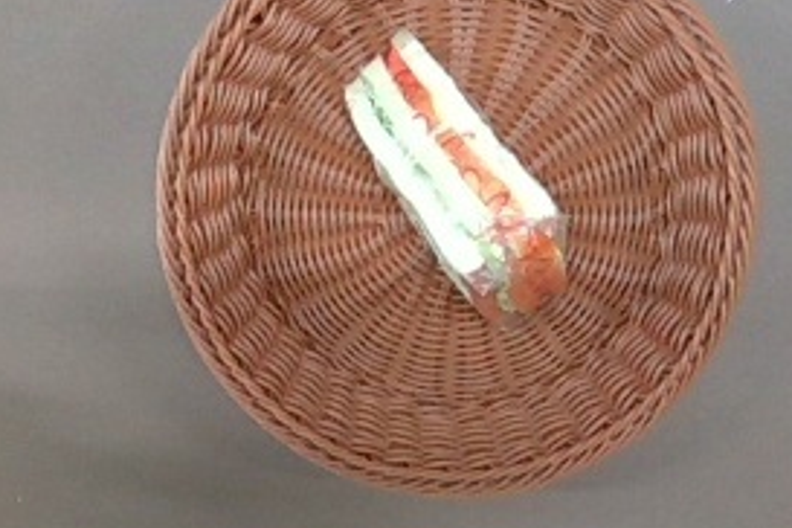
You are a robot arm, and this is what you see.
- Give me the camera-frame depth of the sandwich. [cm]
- around 49.4 centimetres
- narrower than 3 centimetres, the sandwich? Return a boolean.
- false
